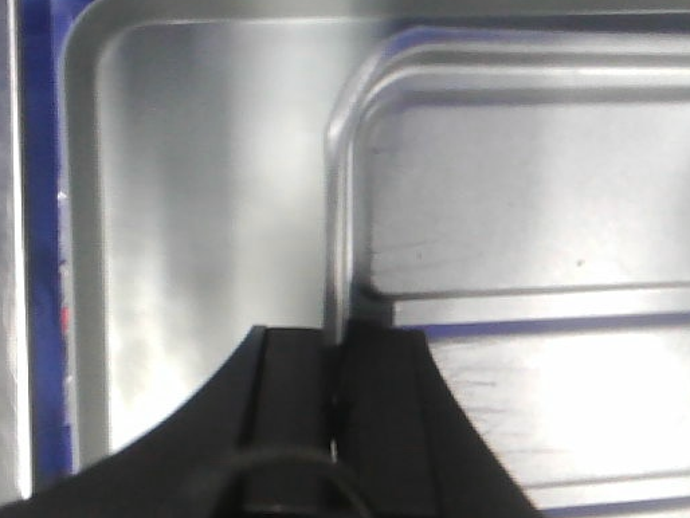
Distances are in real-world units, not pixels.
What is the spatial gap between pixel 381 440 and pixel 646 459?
111 millimetres

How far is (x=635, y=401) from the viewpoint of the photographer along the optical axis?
166 mm

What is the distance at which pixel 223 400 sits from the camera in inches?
3.55

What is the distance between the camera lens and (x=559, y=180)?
0.156 m

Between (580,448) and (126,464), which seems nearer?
(126,464)

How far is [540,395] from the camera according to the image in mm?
163

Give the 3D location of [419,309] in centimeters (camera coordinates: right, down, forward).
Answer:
(1.7, 1.2, 15.7)

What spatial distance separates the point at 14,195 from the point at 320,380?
0.154 metres

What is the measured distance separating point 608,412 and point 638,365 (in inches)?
0.53

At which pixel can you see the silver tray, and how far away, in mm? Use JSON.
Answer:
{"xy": [553, 208], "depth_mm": 157}

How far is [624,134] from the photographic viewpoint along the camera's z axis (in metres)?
0.157

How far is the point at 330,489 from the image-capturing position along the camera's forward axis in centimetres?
7.7

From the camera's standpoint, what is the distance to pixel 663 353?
0.542 ft

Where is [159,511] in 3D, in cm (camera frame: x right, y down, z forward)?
(-1.7, 2.3, 6.2)

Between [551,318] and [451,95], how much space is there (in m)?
0.058

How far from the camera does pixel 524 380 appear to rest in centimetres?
16.3

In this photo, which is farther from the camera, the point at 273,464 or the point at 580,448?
the point at 580,448
